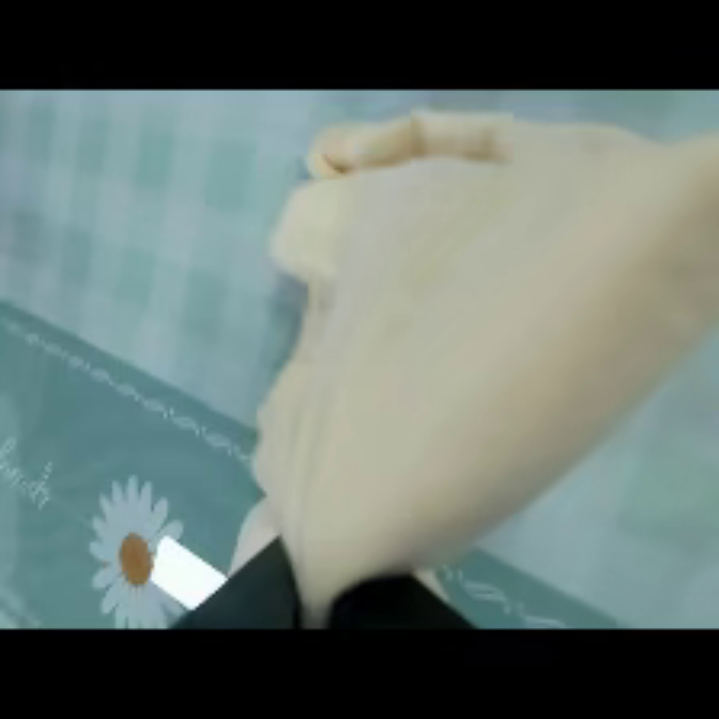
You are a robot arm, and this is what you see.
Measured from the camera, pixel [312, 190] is 41.0 centimetres away.
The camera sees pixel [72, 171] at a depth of 58.4 centimetres.
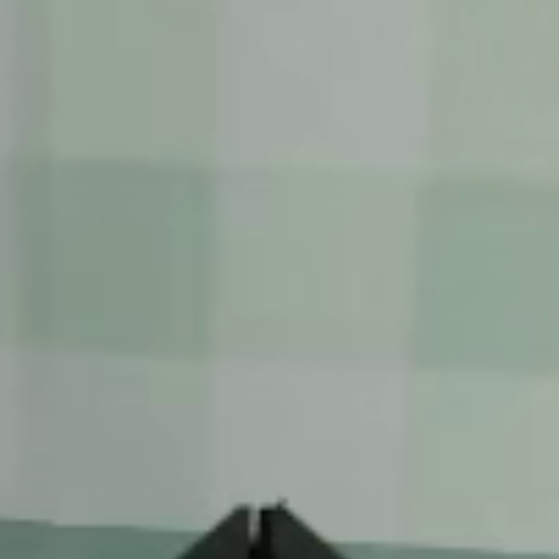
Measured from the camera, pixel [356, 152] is 25.7 centimetres away.
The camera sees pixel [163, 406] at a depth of 27.7 centimetres.
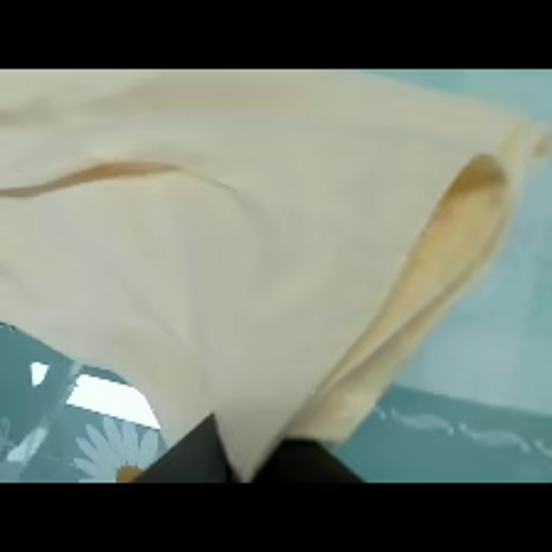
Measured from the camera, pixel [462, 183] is 25.1 centimetres away.
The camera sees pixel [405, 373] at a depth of 30.3 centimetres.
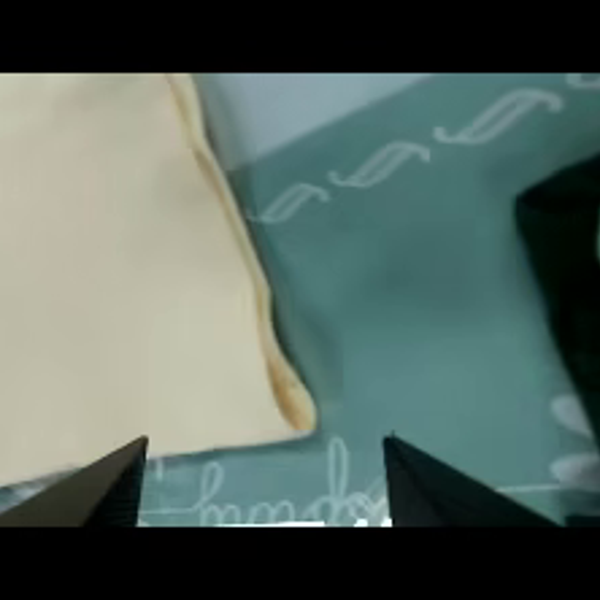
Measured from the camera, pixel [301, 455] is 25.5 centimetres away.
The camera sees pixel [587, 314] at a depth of 18.4 centimetres.
